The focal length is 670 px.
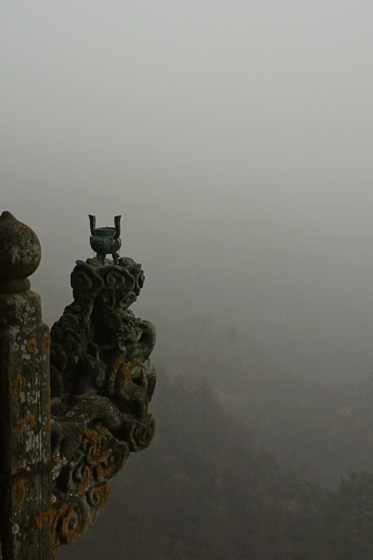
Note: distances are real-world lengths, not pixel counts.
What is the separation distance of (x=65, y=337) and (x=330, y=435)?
2651 inches

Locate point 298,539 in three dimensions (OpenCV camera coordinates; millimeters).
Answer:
(7008, 16274, 41513)

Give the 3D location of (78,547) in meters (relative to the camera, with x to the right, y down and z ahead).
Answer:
(-6.02, 14.97, 36.97)

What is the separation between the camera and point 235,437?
52260mm

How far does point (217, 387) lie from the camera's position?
77.4 metres

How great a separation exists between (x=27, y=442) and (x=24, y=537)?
465 millimetres

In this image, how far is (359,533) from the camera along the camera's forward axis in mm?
35747

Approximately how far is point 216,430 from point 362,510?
17677 millimetres

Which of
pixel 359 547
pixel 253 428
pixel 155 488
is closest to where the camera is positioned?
pixel 359 547

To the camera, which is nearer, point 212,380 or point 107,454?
point 107,454

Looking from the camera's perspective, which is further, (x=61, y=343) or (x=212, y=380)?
(x=212, y=380)

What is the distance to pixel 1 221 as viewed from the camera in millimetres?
3059

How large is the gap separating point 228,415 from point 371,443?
18.0m

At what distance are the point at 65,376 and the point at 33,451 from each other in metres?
0.98

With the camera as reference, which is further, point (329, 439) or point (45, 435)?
point (329, 439)

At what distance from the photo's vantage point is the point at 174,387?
2182 inches

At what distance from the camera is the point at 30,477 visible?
3166 mm

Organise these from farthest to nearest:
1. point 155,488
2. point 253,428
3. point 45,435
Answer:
point 253,428 > point 155,488 > point 45,435

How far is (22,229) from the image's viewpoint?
3.07 metres

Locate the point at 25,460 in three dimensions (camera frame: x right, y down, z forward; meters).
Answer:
(-0.76, 0.85, 3.12)

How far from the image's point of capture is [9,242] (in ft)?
9.81

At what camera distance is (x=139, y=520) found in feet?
130

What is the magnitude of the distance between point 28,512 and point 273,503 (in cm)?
4459
